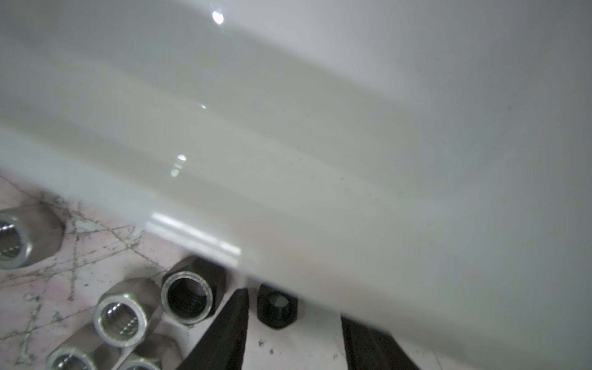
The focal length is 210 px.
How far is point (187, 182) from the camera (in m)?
0.09
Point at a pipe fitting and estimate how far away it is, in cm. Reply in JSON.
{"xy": [83, 352], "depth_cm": 9.1}
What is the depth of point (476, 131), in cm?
9.0
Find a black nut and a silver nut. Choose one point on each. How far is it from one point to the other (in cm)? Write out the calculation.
Black nut: pixel (276, 303), depth ≈ 9.7 cm
Silver nut: pixel (124, 319), depth ≈ 9.5 cm
Gap across the image ≈ 7.0 cm
Depth gap = 9.7 − 9.5 = 0.2 cm
Straight-line distance = √(gap across the image² + depth gap²) = √(7.0² + 0.2²) = 7.0 cm
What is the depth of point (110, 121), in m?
0.09
